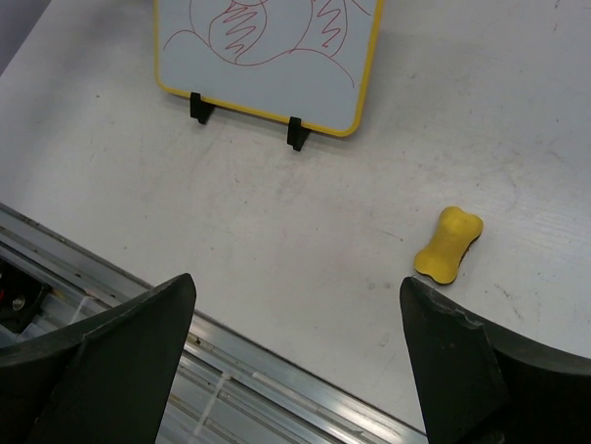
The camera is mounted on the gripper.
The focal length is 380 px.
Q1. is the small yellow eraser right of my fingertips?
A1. yep

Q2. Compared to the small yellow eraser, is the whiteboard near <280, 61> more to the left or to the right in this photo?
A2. left

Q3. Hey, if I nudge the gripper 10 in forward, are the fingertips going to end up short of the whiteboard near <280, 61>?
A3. yep

